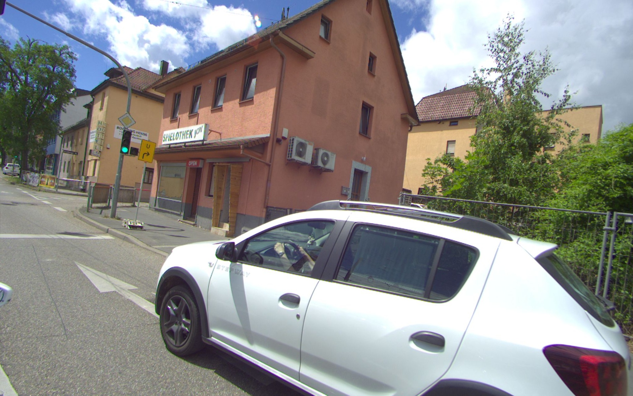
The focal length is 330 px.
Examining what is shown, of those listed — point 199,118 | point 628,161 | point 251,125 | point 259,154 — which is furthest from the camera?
point 199,118

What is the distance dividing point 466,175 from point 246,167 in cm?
717

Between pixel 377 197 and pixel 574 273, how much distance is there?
13.7m

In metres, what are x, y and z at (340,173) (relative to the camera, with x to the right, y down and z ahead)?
(0.91, -1.33, 13.24)

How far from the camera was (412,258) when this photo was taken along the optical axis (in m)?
2.97

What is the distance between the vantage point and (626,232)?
5.59 meters

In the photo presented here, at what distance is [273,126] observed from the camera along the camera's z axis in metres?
10.6

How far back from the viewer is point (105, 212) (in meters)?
13.8

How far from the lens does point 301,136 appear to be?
1160cm

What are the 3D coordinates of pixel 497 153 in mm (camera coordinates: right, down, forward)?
(4456, -1271, 8098)

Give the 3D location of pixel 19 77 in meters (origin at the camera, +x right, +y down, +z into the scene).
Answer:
(-27.53, -11.45, 30.01)

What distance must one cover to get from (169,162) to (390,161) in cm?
1085

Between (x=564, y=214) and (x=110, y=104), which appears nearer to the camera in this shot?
(x=564, y=214)

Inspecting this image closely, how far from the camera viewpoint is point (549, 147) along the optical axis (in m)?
8.38

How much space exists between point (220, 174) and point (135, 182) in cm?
1890

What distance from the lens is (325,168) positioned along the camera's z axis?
463 inches

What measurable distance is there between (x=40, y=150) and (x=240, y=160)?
32796 mm

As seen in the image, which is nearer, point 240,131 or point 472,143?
point 472,143

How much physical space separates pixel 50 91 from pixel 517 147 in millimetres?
38219

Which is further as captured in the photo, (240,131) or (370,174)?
(370,174)

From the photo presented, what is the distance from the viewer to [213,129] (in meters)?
13.3

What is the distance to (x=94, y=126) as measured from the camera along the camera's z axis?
27687mm

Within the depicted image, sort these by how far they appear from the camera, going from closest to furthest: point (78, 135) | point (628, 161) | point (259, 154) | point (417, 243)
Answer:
point (417, 243) → point (628, 161) → point (259, 154) → point (78, 135)
